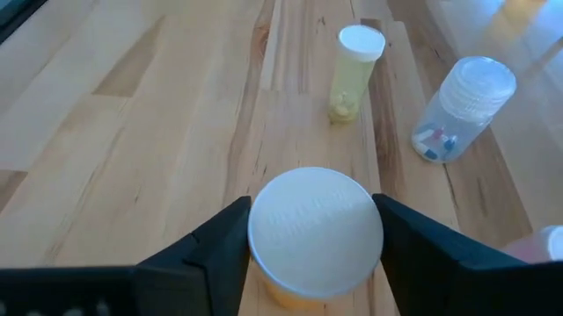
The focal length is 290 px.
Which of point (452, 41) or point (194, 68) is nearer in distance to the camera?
point (194, 68)

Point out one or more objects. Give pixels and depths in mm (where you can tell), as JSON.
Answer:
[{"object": "clear bottle", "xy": [462, 105]}, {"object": "yellowish bottle", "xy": [352, 74], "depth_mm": 173}]

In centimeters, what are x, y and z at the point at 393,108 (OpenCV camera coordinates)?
(8.2, -3.9, 21.7)

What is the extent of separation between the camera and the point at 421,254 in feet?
0.233

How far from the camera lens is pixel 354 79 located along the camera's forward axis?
6.98 inches

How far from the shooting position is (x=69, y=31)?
0.849 ft

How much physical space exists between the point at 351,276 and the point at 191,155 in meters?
0.136

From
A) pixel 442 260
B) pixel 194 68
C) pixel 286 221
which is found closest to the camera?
pixel 442 260

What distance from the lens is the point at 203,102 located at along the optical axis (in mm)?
215

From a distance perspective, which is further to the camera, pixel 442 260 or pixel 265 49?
pixel 265 49

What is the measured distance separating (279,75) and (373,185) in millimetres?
119

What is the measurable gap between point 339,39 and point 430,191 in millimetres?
108

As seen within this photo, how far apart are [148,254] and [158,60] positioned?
0.544ft

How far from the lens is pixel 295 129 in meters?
0.203

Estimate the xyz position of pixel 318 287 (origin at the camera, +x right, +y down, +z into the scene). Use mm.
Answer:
(9, 38, 83)

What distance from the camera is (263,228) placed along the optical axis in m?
0.091

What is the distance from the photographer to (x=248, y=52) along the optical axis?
24.9 centimetres

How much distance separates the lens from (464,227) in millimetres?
165
